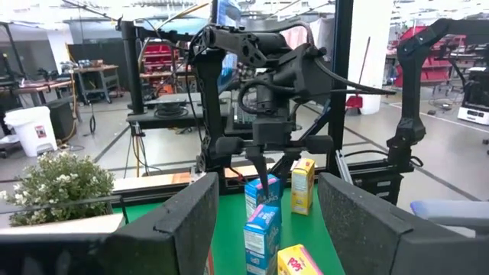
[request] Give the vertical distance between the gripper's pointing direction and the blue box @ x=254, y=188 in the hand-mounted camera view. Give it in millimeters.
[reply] That's 219mm down, gripper frame.
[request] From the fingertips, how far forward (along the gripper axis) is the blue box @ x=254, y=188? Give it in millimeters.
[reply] I'd say 359mm.
